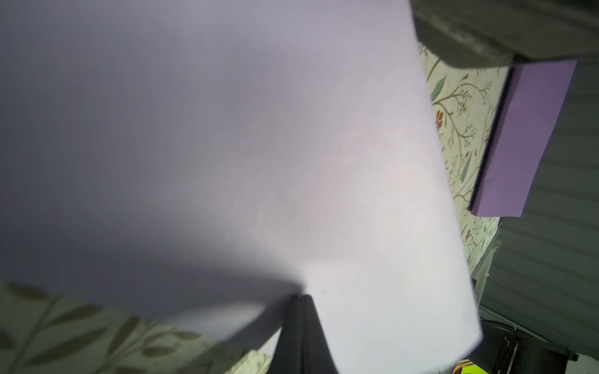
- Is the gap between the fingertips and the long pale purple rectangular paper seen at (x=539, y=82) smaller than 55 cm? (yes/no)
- yes
